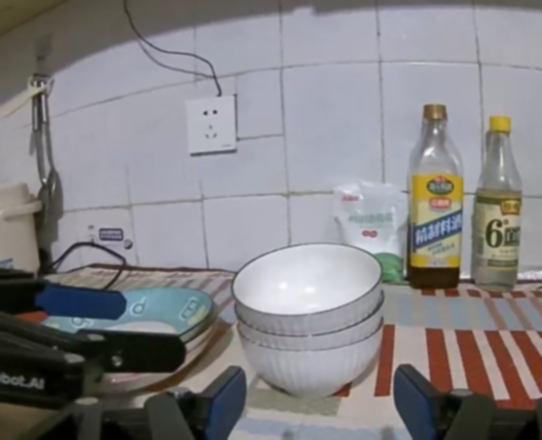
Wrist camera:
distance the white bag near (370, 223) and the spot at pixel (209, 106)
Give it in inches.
12.7

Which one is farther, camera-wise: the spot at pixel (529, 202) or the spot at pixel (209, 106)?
spot at pixel (209, 106)

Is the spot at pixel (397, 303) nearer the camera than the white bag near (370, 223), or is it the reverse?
spot at pixel (397, 303)

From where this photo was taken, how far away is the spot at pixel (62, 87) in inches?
30.0

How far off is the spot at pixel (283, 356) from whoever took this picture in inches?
11.2

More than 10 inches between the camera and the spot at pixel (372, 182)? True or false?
true

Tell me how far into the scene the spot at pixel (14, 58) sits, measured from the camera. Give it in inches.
31.4

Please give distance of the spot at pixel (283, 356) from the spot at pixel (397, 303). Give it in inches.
10.5

